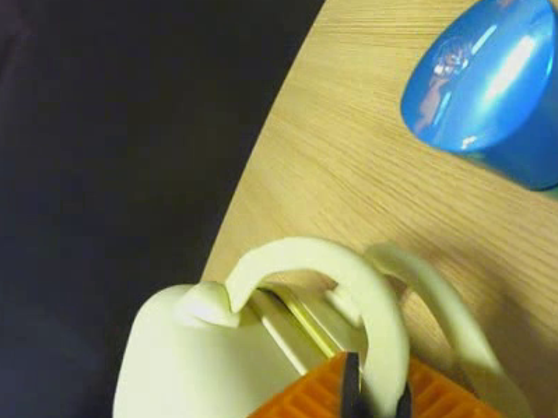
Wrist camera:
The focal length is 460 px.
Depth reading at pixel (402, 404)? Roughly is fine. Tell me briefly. Maybe 111 mm.
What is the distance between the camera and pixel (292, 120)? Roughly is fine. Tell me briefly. Looks like 527 mm.
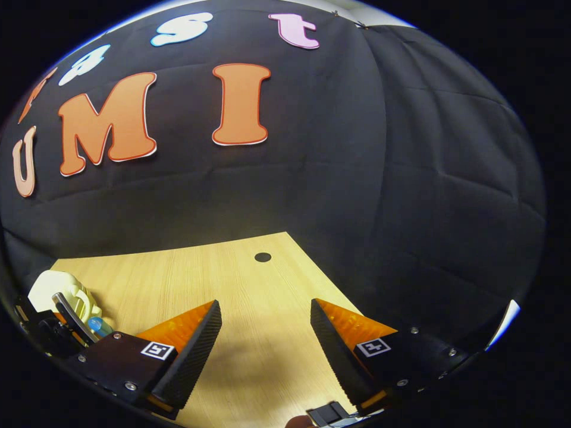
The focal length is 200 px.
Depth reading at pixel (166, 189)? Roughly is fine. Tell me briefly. Maybe 476 mm.
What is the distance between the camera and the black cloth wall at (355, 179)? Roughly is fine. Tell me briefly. Looks like 661 mm.
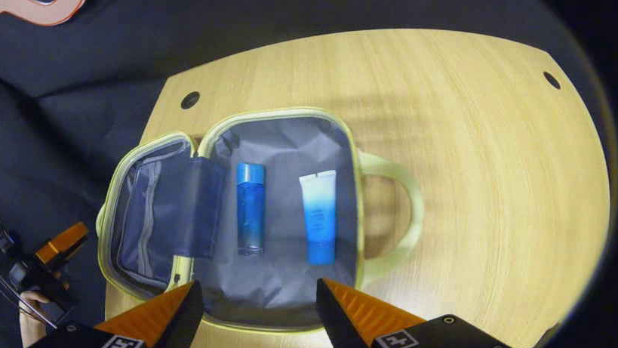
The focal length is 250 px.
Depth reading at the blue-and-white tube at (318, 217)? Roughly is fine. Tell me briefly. Maybe 288 mm.
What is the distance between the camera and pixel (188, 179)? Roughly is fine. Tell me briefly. Looks like 299 mm.
